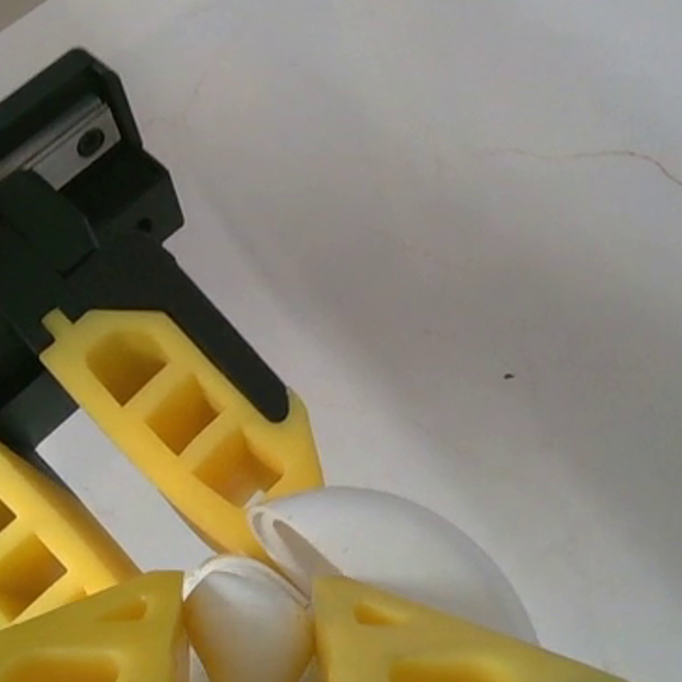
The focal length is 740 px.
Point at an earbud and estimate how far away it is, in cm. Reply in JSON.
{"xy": [256, 619], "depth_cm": 8.5}
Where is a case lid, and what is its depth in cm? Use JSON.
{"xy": [425, 544], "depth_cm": 8.9}
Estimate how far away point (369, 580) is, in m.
0.087
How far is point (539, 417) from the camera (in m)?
0.300
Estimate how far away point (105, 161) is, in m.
0.142
